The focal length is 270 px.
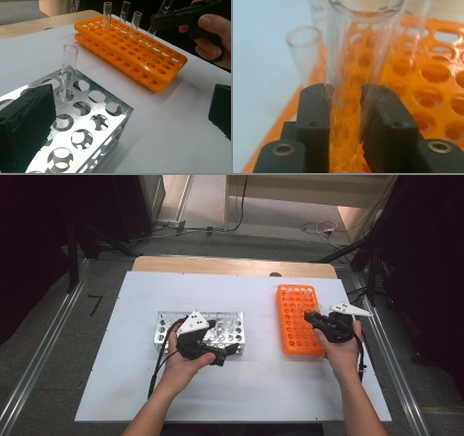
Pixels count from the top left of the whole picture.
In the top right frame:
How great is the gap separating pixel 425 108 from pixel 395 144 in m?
0.10

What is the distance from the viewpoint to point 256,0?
1.236 feet

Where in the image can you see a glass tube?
[361, 48]

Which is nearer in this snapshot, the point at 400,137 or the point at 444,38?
the point at 400,137

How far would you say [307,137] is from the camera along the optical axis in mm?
76

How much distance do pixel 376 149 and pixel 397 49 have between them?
0.14 m

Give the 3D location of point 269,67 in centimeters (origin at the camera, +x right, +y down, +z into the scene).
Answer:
(-8.2, -2.0, 28.0)

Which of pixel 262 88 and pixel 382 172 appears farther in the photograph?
pixel 262 88

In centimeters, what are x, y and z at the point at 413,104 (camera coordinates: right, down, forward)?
(4.0, 1.2, 17.3)

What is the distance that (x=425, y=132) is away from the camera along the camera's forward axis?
0.16 metres

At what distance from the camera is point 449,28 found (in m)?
0.23

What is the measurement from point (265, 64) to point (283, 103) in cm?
6.1

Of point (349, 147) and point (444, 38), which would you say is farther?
point (444, 38)

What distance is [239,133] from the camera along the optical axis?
22.3cm

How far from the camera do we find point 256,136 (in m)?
0.22

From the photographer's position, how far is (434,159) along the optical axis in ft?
0.23

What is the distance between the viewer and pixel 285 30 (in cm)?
32.4

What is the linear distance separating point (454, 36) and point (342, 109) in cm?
16.9
